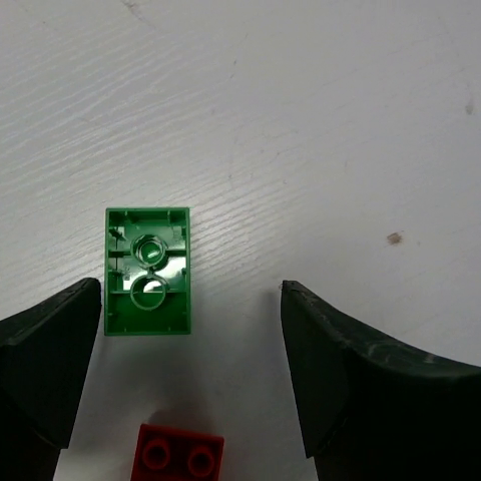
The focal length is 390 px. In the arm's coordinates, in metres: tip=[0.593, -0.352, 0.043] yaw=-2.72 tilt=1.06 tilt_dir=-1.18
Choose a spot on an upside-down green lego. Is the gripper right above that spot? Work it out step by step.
Upside-down green lego: at (148, 271)
Going straight down, the gripper lands at: (188, 288)
Offset right in the picture ≈ -0.016 m
Offset up in the picture ≈ 0.006 m
Picture right, in the arm's axes = (cos(yaw), sin(yaw)) = (cos(-2.72), sin(-2.72)) = (-0.912, -0.409)
Picture up, in the arm's axes = (-sin(yaw), cos(yaw)) = (0.409, -0.912)
Move = offset right · picture right + offset up · picture up = -0.016 · (-0.912, -0.409) + 0.006 · (0.409, -0.912) = (0.017, 0.001) m
New position = tip + move = (0.593, -0.352) + (0.017, 0.001) = (0.610, -0.351) m
Length of the move = √(0.017² + 0.001²) = 0.017 m
Lined up (within 0.02 m)? 0.017 < 0.02, so yes
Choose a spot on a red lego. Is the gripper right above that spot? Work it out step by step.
Red lego: at (179, 453)
Going straight down, the gripper lands at: (188, 288)
Offset right in the picture ≈ -0.003 m
Offset up in the picture ≈ -0.060 m
Picture right, in the arm's axes = (cos(yaw), sin(yaw)) = (cos(-2.72), sin(-2.72)) = (-0.912, -0.409)
Picture up, in the arm's axes = (-sin(yaw), cos(yaw)) = (0.409, -0.912)
Move = offset right · picture right + offset up · picture up = -0.003 · (-0.912, -0.409) + (-0.060) · (0.409, -0.912) = (-0.022, 0.056) m
New position = tip + move = (0.593, -0.352) + (-0.022, 0.056) = (0.571, -0.296) m
Length of the move = √((-0.022)² + 0.056²) = 0.060 m
Lined up (within 0.02 m)? 0.060 ≥ 0.02, so no
